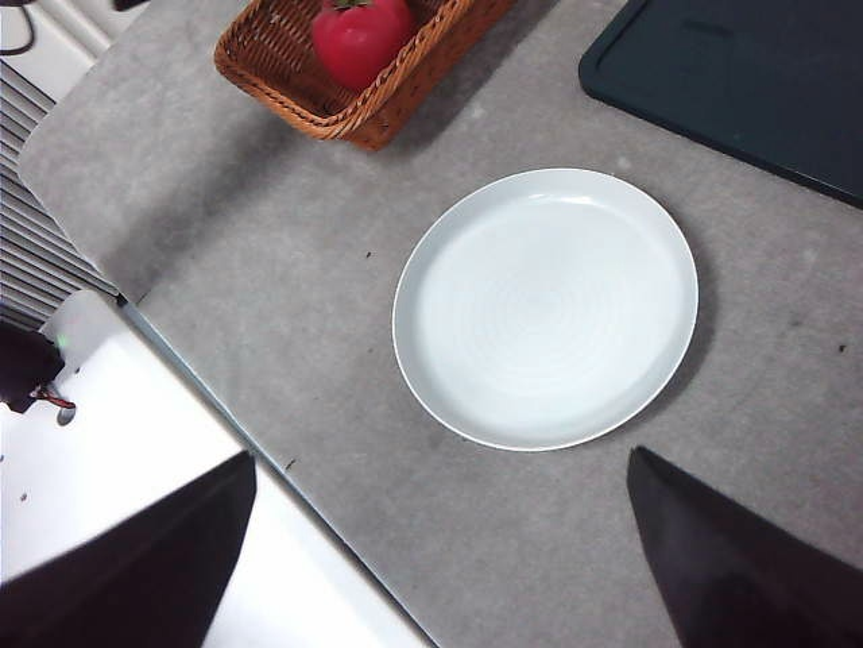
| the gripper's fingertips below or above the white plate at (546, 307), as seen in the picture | Below. |
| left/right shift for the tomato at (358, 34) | 63 mm left. |
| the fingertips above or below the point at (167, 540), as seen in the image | Above. |
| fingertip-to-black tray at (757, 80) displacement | 199 mm right; 75 mm up; 311 mm forward. |
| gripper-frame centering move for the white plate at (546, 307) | 65 mm right; 56 mm down. |
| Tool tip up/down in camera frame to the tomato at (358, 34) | Up. |
